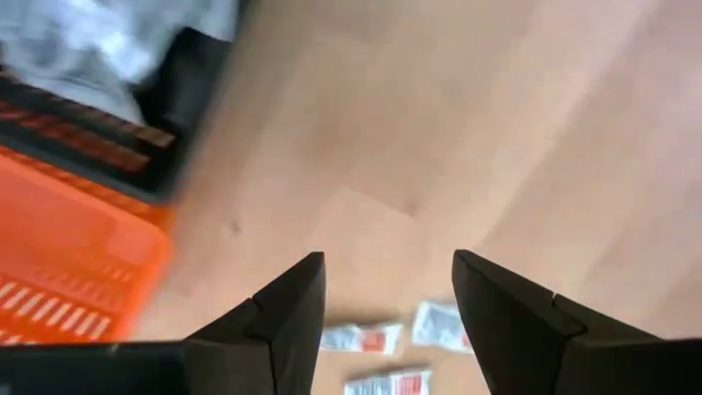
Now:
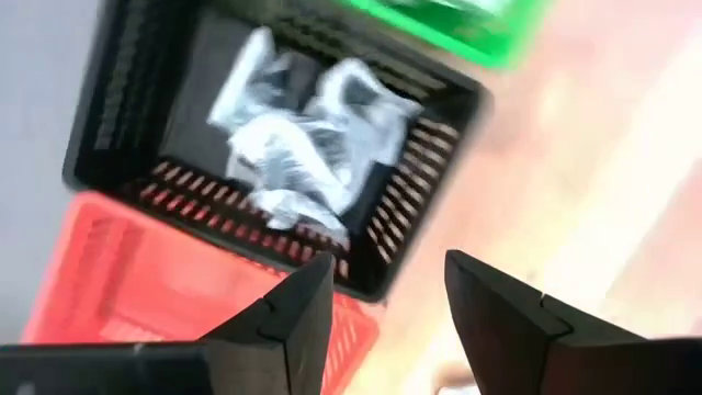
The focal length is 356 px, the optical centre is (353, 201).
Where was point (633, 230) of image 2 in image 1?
[532, 145]
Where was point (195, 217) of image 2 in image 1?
out of view
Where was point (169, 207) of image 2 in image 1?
out of view
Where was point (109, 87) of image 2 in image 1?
out of view
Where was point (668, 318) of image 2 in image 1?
[562, 252]
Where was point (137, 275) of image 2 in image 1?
out of view
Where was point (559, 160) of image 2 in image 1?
[448, 44]
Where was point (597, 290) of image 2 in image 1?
[487, 215]
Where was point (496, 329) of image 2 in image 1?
on the gripper
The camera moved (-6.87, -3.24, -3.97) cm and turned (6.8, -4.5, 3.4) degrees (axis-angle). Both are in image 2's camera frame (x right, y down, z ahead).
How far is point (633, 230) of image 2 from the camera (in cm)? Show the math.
Same point in image 1: (532, 145)
Lens distortion: small
Without the rotation = (532, 145) rotated by (-6.8, 4.5, -3.4) degrees = (563, 175)
Shift in x = 563 - 633 = -70 px
Pixels from centre = 563 - 353 = 210 px
Depth = (focal length * move right - pixels from centre * move ahead) / shift = (356 * (-6.87) - 210 * (-3.97)) / (-70) = (-2445.72 - (-833.7)) / (-70) = -1612.02 / (-70) = 23.0 cm
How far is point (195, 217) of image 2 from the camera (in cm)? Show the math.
Same point in image 1: out of view, so can't triangulate
Estimated depth ~ 16.8 cm
